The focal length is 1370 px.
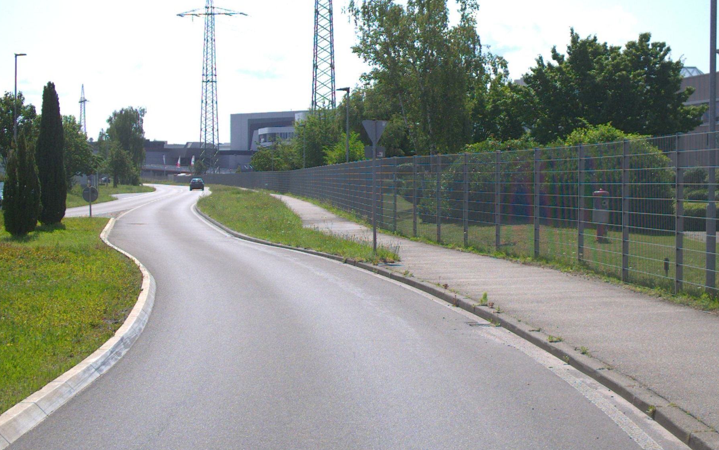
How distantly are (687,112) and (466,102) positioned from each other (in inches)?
900

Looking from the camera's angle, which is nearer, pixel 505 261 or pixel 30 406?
pixel 30 406

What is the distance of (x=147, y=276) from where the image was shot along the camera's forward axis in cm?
2166

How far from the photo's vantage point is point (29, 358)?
37.2 feet

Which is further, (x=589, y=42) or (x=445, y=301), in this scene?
(x=589, y=42)

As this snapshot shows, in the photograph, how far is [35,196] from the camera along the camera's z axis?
3320 cm

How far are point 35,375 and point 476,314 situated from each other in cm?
790

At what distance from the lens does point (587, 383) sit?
11.2 meters

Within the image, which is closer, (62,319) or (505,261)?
(62,319)

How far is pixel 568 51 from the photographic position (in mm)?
69237

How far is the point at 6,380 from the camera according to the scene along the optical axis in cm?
1019

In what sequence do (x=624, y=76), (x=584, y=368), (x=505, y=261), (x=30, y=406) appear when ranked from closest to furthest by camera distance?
(x=30, y=406) < (x=584, y=368) < (x=505, y=261) < (x=624, y=76)

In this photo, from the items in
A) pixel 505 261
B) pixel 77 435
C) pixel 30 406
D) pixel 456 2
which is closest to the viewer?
pixel 77 435

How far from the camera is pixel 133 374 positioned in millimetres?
11286

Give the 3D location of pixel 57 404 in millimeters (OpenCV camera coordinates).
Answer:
(-2040, 1202, 9253)

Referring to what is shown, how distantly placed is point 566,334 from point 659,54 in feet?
180

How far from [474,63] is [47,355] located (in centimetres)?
3782

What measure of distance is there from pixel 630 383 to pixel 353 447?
3.04 metres

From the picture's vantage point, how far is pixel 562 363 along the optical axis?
41.0 ft

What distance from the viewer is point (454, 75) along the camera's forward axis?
4790 centimetres

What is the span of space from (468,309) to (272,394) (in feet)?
25.2

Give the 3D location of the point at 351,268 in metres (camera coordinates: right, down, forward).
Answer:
(-0.15, 0.81, 25.45)

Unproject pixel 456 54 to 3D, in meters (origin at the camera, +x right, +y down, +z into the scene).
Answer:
(3.37, -5.86, 47.38)
